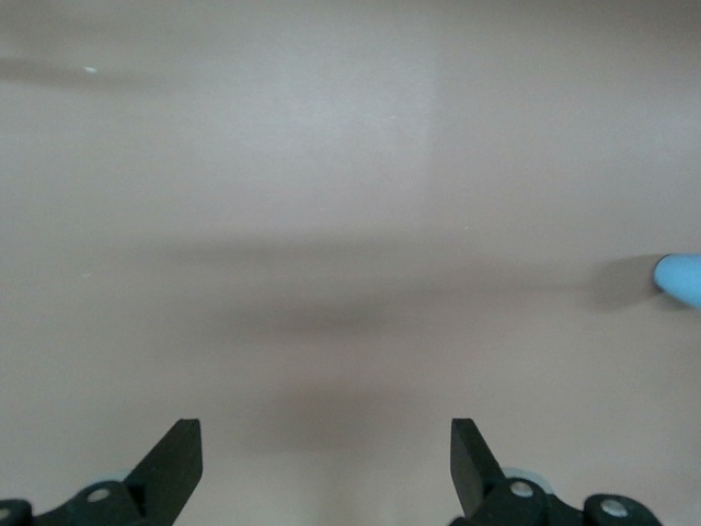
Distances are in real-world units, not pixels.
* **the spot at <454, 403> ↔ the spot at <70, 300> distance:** 551 millimeters
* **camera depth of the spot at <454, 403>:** 640 millimeters
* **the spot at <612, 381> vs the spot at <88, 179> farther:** the spot at <612, 381>
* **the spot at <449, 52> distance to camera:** 521 millimeters
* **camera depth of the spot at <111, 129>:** 502 millimeters
